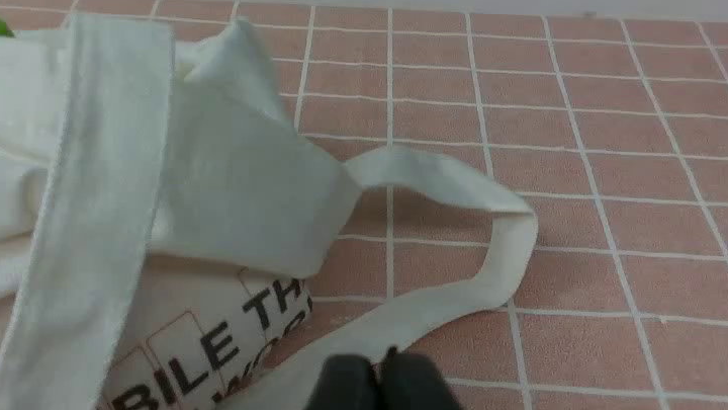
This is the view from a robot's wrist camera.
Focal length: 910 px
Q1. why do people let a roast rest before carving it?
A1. so the juices stay in the meat

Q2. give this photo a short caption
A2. white tote bag on a tiled surface

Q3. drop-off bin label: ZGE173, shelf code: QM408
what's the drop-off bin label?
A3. ZGE173

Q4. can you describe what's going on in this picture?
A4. a crumpled white fabric bag with some printed lettering lies on a pinkish-brown tiled surface. one of its straps loops out to the right, and the dark tips of a gripper poke in at the bottom. the right side of the surface is mostly empty.

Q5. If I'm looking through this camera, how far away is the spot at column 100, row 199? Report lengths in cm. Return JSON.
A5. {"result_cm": 21.6}

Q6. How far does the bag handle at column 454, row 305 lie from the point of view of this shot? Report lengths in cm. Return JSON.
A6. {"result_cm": 34.5}

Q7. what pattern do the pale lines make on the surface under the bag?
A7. a grid, like tiles

